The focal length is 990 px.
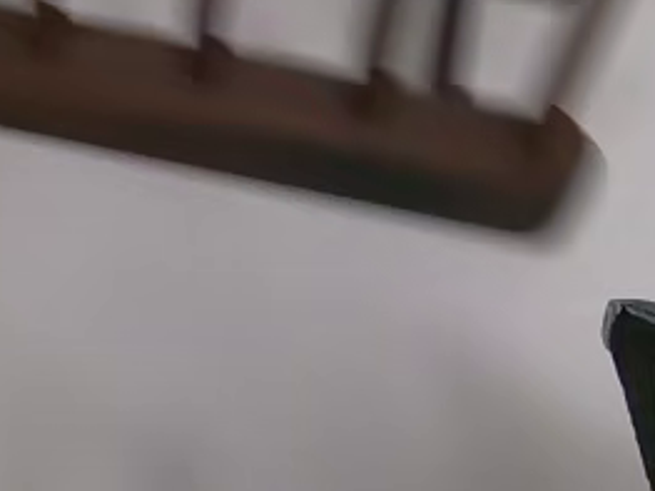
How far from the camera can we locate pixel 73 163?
0.229 meters

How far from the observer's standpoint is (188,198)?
226 millimetres

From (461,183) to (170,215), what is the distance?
0.065 m

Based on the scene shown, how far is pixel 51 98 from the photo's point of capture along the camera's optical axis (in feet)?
0.736

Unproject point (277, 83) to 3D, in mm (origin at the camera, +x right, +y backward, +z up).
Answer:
(-12, -235, 38)

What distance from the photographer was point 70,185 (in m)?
0.224

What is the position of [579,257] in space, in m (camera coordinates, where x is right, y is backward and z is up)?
(0.054, -0.225, -0.003)

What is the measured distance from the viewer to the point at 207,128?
225mm

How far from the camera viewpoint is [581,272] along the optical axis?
0.222m

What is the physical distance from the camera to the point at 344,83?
0.239m

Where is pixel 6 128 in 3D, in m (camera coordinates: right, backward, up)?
(-0.078, -0.231, 0.029)

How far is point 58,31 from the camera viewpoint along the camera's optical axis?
0.232m

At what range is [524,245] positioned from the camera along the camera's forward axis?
22.7cm
